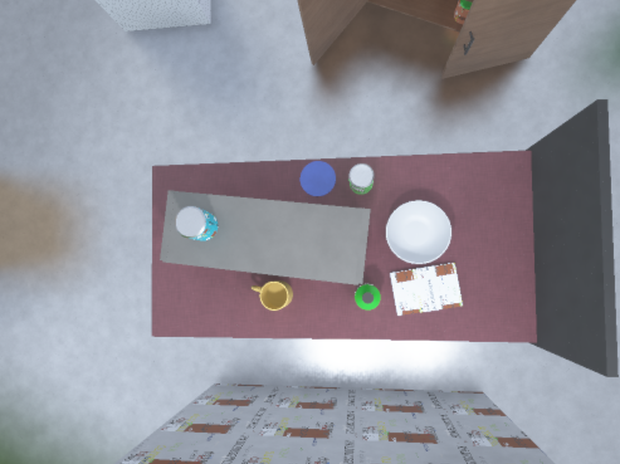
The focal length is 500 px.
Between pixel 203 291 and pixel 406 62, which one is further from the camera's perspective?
pixel 406 62

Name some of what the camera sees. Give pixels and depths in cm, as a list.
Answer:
- bowl (418, 232): 144.3 cm
- can (361, 179): 135.0 cm
- mug (274, 294): 146.7 cm
- coaster (317, 179): 148.0 cm

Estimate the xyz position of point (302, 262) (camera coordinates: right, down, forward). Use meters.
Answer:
(-0.018, 0.073, 1.212)

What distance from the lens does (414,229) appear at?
1.444m

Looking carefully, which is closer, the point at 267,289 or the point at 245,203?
the point at 245,203

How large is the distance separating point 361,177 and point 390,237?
0.193 metres

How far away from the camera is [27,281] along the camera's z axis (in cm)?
230.5

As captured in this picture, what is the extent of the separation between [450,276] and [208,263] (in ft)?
2.183

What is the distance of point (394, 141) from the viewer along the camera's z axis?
219.1cm

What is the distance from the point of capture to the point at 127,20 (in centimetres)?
224.5

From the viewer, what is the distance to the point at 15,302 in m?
2.303

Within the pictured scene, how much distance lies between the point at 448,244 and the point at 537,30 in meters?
1.015

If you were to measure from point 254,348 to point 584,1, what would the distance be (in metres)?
1.981

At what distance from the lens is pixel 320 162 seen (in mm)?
1483

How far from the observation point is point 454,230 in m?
1.438

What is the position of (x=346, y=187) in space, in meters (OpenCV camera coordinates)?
(0.105, -0.127, 1.474)

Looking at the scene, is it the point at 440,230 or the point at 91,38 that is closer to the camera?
the point at 440,230

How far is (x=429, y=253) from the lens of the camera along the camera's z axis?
1418 mm
